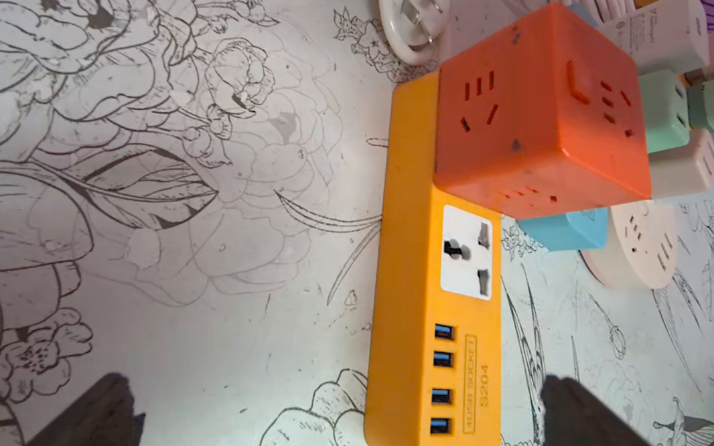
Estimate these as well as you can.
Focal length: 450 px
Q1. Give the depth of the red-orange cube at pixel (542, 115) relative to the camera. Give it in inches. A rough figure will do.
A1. 6

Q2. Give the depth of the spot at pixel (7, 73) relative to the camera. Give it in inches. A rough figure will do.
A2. 5

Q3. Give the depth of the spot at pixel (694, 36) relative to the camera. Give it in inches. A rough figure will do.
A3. 10

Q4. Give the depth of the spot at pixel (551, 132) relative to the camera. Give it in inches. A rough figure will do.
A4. 6

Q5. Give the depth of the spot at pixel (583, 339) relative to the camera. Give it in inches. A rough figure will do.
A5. 12

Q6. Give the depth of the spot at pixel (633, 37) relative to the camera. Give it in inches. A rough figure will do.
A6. 11

